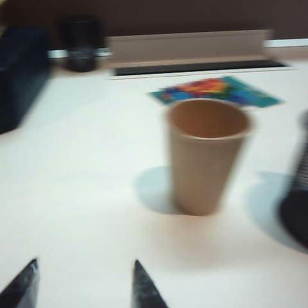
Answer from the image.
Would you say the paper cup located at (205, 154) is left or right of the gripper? From what I can see, right.
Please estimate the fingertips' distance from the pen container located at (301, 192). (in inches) Approximately 8.8 in.
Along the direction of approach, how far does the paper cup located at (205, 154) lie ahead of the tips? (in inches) The paper cup located at (205, 154) is 5.4 in ahead.
